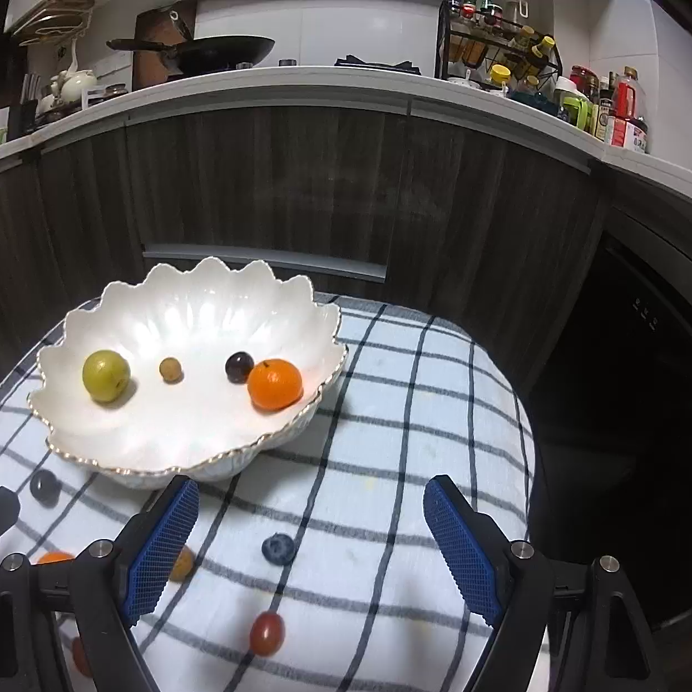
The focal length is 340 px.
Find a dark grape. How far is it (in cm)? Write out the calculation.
Pixel: (240, 366)
Edge pixels: (230, 382), (246, 352)
Size in pixels = sqrt((246 - 230)^2 + (382 - 352)^2) = 34 px
Actual size: about 3.2 cm
Distance from the camera = focal length * actual size / size in pixels = 340 * 3.2 / 34 = 32.0 cm
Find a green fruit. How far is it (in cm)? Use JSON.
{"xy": [105, 375], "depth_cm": 26.4}
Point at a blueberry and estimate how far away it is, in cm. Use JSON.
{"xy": [279, 549], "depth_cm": 20.0}
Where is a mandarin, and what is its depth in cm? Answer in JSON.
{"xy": [275, 383], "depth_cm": 27.4}
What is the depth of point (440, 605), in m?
0.17
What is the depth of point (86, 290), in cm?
86.6
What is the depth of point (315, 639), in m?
0.17
